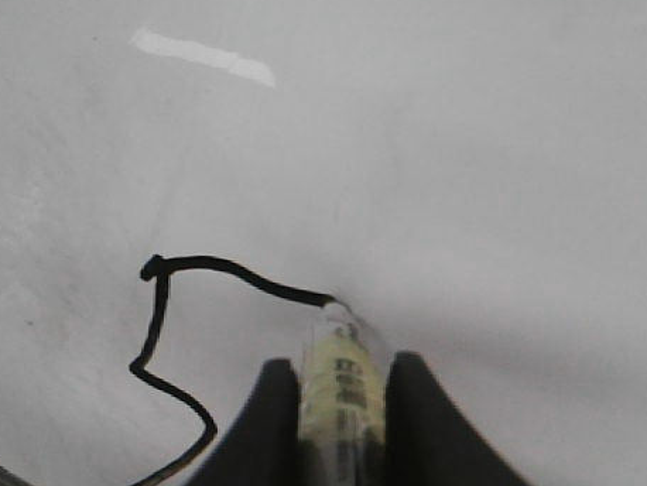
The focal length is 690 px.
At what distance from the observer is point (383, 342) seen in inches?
7.69

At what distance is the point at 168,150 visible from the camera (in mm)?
210

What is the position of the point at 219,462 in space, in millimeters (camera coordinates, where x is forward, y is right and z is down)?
(84, -12, 26)

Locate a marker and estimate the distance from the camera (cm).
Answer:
(341, 372), 12.8 cm

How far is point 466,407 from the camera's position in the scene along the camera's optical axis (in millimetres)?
189

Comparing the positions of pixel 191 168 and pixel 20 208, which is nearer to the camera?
pixel 191 168

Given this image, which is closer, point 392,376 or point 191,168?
point 392,376

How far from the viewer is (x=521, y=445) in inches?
7.21

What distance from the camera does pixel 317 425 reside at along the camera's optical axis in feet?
0.358

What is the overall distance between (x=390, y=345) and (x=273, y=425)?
0.107 m

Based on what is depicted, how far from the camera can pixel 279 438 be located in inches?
3.48

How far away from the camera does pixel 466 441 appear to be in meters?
0.087

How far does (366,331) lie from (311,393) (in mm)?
78

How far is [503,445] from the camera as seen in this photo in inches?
7.33

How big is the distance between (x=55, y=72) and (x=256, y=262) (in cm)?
9.0

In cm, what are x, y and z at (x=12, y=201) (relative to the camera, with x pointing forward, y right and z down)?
(24.1, -10.6, -1.4)

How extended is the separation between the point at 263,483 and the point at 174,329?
5.81 inches
